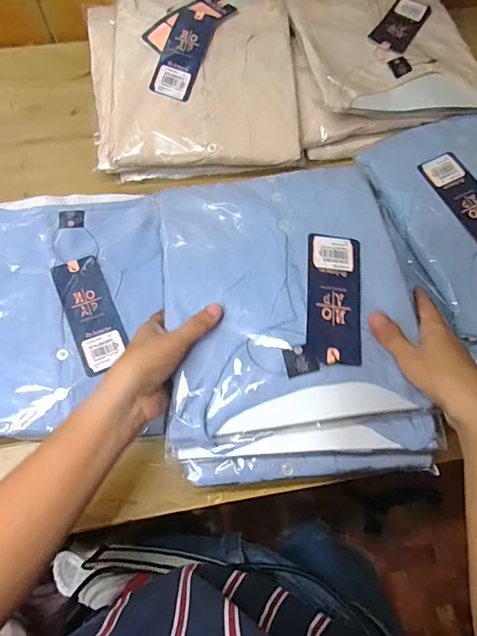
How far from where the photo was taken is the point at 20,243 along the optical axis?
1.485ft

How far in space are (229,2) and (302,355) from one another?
18.08 inches

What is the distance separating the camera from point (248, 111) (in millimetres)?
483

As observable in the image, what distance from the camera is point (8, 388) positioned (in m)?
0.39

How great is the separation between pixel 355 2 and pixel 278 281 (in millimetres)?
425

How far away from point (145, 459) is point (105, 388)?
0.12m

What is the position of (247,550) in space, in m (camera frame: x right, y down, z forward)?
(0.009, 0.234, 0.446)

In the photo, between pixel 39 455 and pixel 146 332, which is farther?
pixel 146 332

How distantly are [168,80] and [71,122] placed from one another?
154 mm

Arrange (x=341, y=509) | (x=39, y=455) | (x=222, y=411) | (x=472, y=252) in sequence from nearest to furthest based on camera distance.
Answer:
(x=39, y=455) → (x=222, y=411) → (x=472, y=252) → (x=341, y=509)

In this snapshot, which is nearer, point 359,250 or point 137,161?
point 359,250

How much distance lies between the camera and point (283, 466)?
14.02 inches

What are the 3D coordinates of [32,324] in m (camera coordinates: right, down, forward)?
(-0.196, 0.006, 0.413)

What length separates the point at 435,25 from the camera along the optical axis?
53.9cm

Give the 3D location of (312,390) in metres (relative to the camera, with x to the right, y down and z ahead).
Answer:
(0.057, 0.056, 0.335)

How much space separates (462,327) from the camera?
0.41 m

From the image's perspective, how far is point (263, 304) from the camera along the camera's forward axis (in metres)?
0.36

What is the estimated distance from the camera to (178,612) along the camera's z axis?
11.67 inches

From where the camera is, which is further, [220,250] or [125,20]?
[125,20]

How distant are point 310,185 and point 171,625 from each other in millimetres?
373

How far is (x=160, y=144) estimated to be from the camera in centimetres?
46.9

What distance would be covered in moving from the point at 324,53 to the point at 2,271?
1.414 ft

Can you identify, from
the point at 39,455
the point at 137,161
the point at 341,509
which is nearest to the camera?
the point at 39,455
